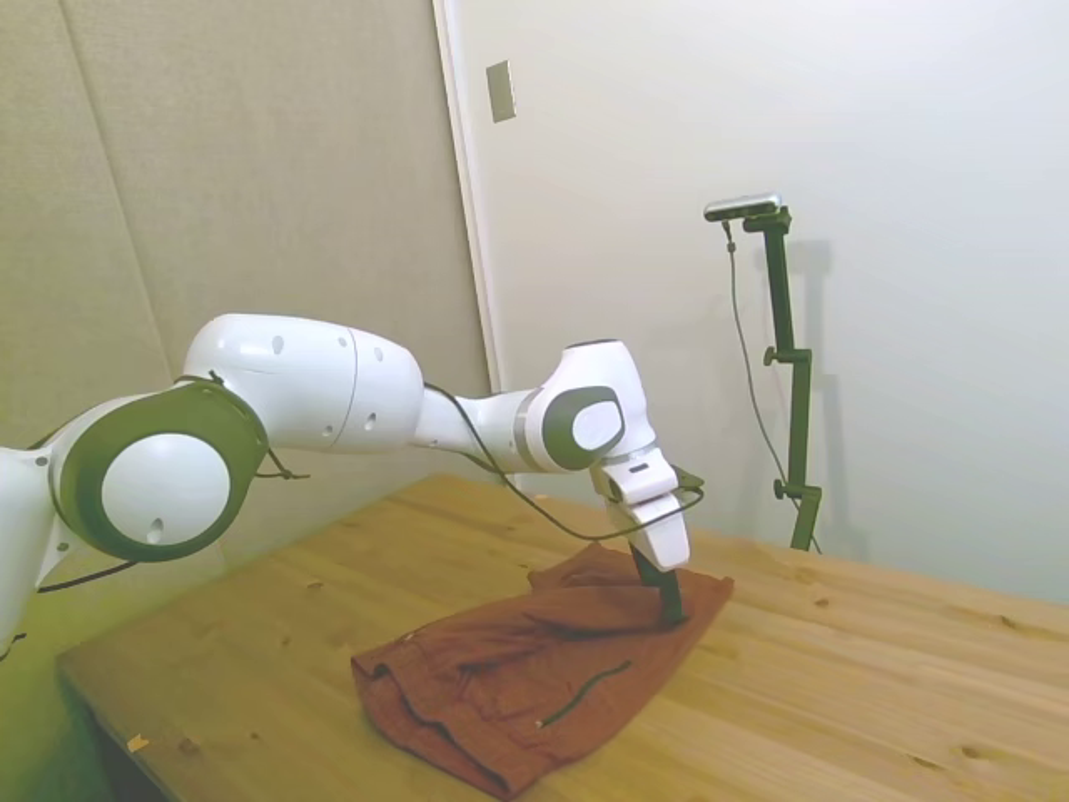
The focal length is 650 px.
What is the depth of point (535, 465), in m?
0.699
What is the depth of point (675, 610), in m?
0.761
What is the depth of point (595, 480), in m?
0.768
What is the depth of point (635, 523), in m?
0.749
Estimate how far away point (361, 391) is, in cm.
51.4
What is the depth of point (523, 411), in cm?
69.2
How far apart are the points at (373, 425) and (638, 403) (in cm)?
32.6
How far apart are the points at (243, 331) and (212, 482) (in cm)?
12.5
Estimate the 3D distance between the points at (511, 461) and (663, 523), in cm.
17.7
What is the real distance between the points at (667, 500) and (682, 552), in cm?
5.7
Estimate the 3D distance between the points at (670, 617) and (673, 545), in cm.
12.1
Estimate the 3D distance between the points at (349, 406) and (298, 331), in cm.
7.0
